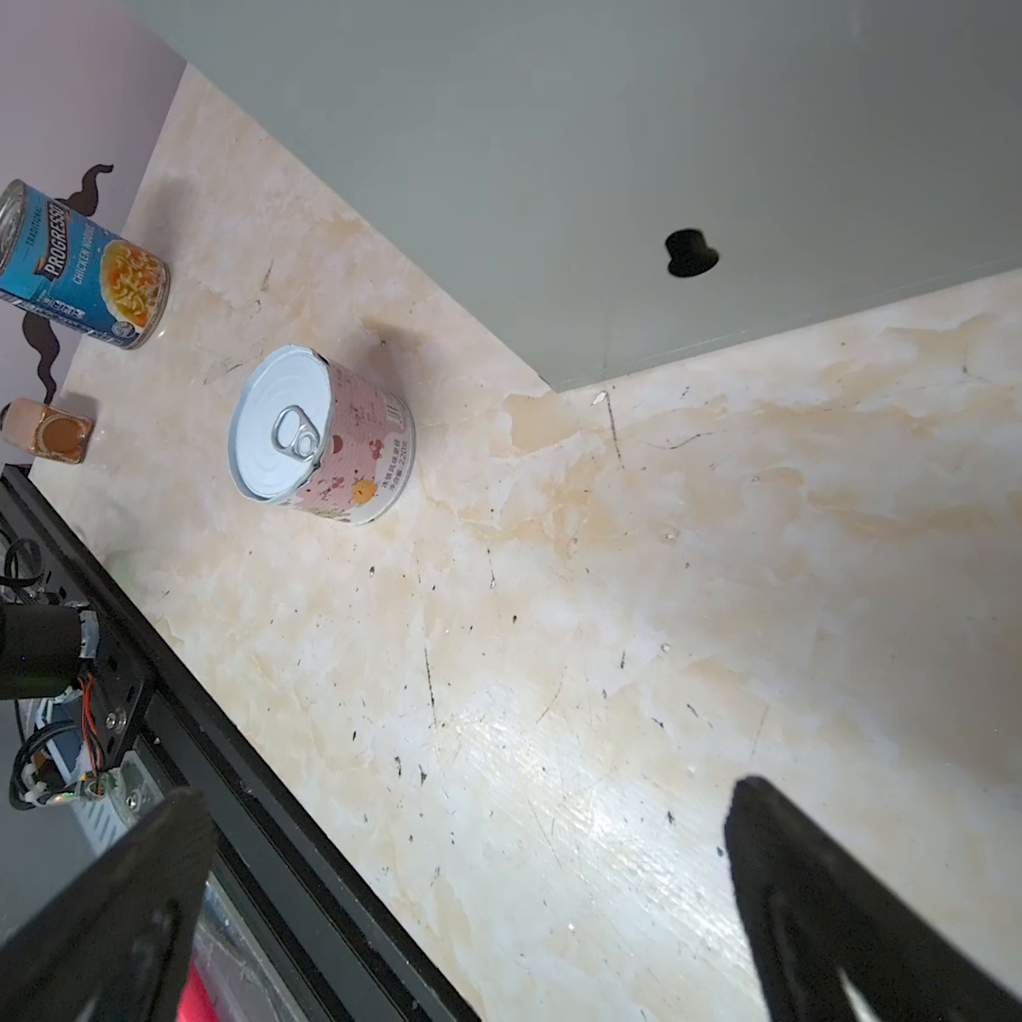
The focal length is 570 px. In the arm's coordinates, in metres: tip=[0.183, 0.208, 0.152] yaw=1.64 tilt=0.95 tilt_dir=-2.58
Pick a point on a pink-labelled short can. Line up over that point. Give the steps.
Pink-labelled short can: at (322, 434)
Going straight down, the gripper lands at: (681, 745)
Offset right in the image ≈ -0.126 m
Offset up in the image ≈ 0.122 m
Image right, in the arm's axes = (cos(yaw), sin(yaw)) = (cos(1.64), sin(1.64)) = (-0.069, 0.998)
Image up, in the arm's axes = (-sin(yaw), cos(yaw)) = (-0.998, -0.069)
Move = offset right × image right + offset up × image up = -0.126 × (-0.069, 0.998) + 0.122 × (-0.998, -0.069) = (-0.113, -0.134) m
Target = tip + move = (0.183, 0.208) + (-0.113, -0.134) = (0.070, 0.074) m
Length of the move = √((-0.113)² + (-0.134)²) = 0.175 m
Lined up already (within 0.02 m)? 0.175 ≥ 0.02, so no
